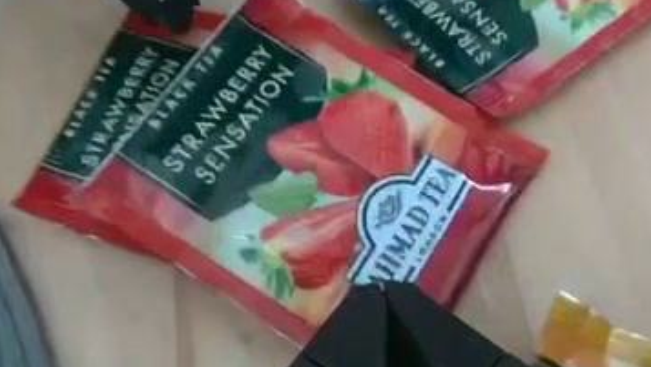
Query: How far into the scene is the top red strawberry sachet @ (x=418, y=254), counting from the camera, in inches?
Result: about 4.7 inches
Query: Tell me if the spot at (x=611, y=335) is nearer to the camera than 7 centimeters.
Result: no
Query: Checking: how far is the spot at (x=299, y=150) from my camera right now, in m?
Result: about 0.128 meters
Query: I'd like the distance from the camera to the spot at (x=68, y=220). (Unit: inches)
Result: about 5.4 inches
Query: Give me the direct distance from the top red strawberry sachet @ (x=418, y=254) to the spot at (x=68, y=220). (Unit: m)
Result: about 0.081 meters
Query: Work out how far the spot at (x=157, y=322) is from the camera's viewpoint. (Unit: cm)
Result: about 13.1 centimeters
